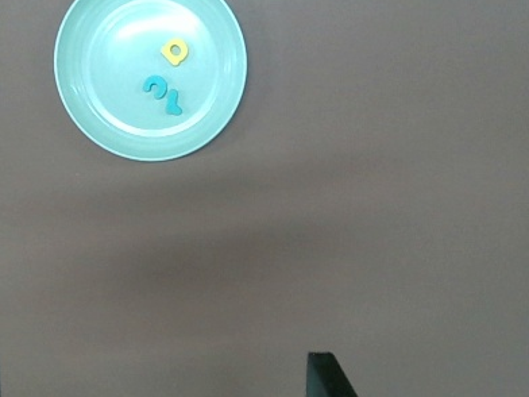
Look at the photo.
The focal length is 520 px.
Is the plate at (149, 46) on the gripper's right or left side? left
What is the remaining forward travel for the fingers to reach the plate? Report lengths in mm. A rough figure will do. 401 mm
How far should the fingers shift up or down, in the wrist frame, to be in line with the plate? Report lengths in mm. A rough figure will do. up 154 mm
